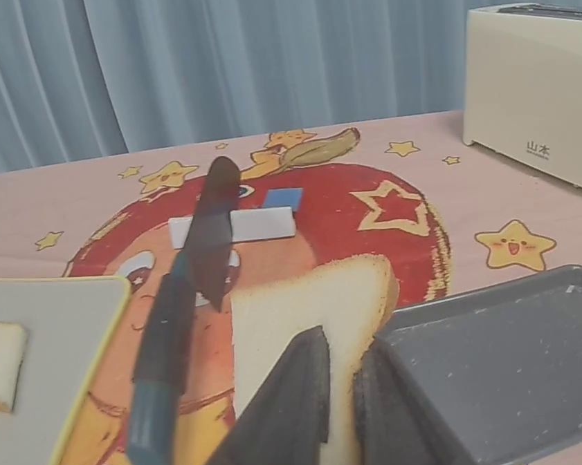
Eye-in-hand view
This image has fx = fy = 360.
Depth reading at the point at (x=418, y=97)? Roughly 93.7 cm.
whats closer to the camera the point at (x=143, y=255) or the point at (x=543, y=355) The point at (x=543, y=355) is closer to the camera.
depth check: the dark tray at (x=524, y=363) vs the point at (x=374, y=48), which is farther The point at (x=374, y=48) is farther.
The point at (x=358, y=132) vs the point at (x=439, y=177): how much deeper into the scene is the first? Looks like 12.5 cm.
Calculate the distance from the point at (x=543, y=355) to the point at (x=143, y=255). Close to 33.0 cm.
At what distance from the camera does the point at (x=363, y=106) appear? Somewhere near 95.9 cm.
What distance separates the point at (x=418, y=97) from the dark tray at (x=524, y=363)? About 92.0 cm apart.
